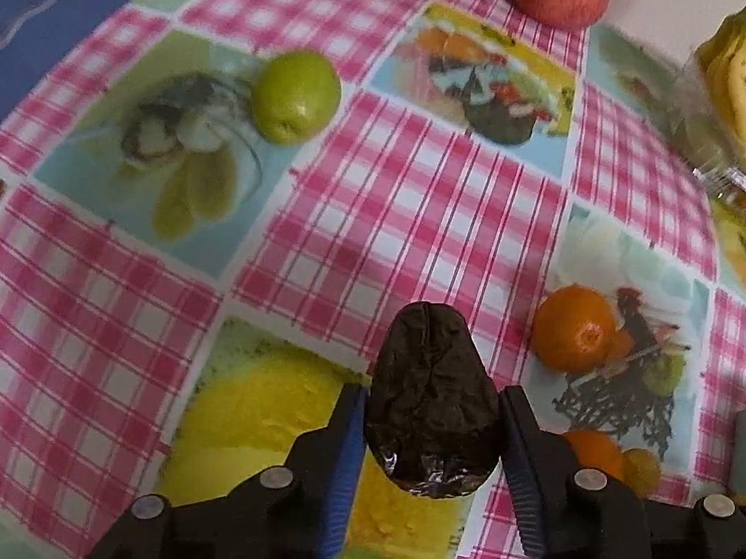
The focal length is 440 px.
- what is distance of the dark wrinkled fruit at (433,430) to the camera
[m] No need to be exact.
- 0.10 m.
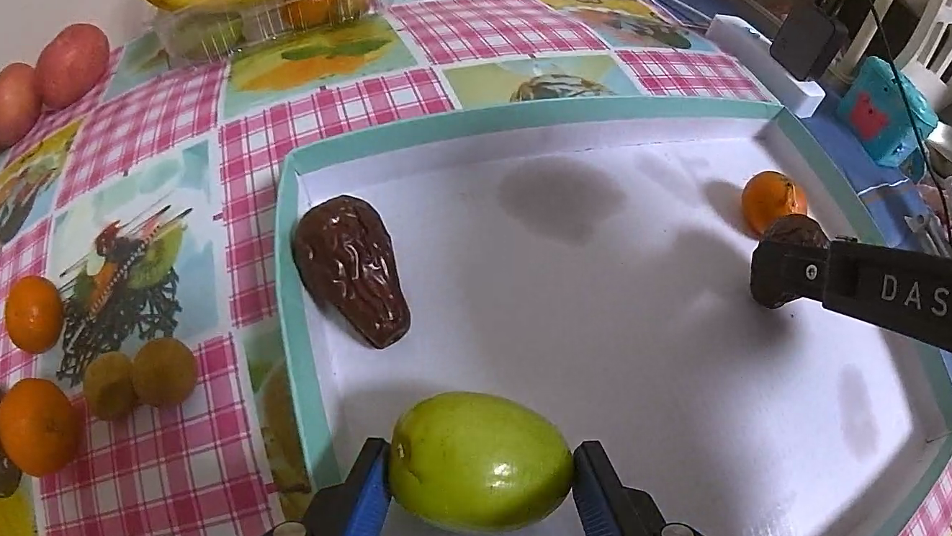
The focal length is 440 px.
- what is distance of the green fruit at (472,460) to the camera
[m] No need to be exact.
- 0.10 m.
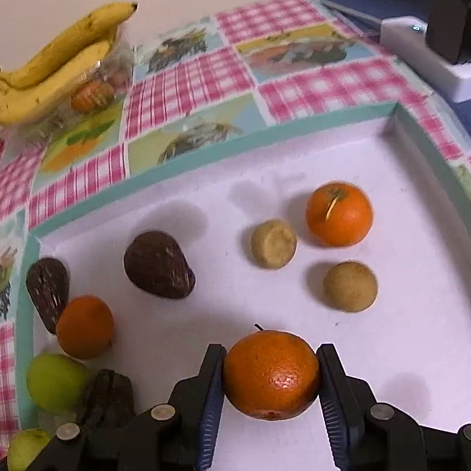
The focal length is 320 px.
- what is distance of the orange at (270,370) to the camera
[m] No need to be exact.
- 0.11 m.
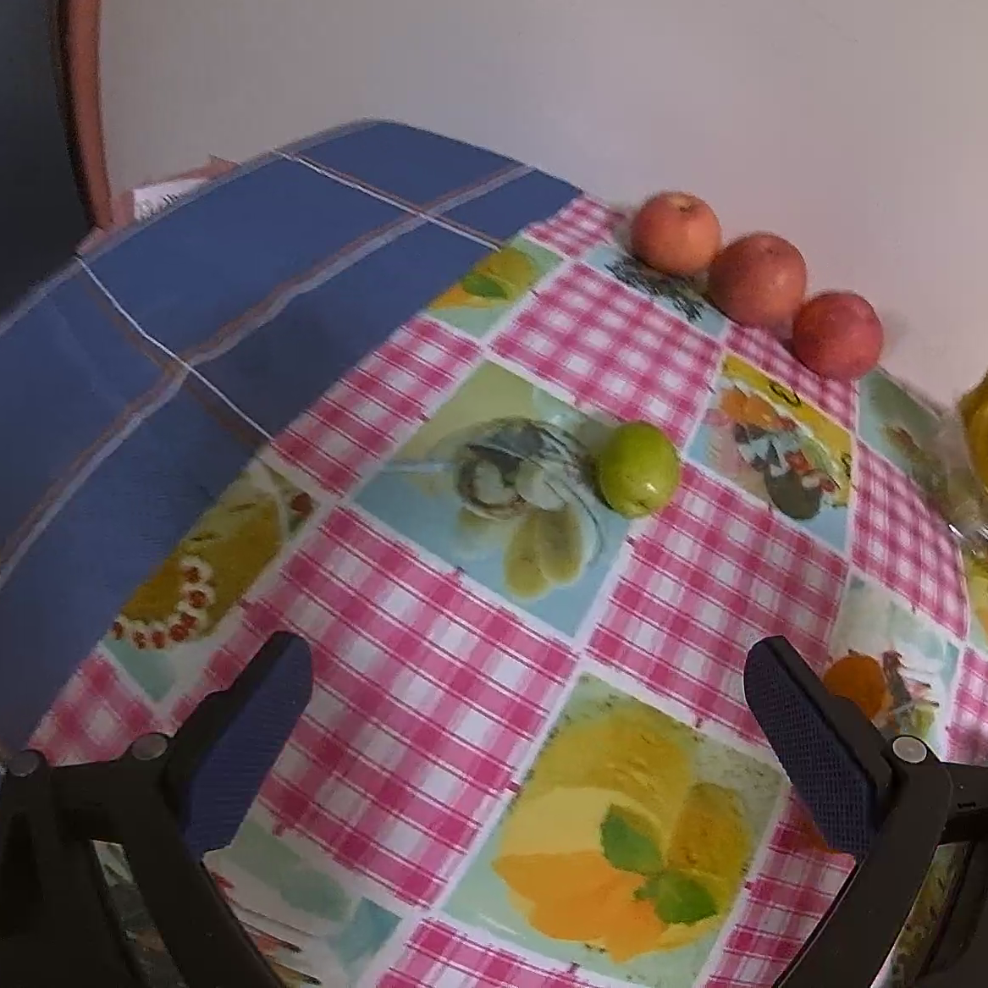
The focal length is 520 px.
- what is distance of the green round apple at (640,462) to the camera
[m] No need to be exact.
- 0.23 m.
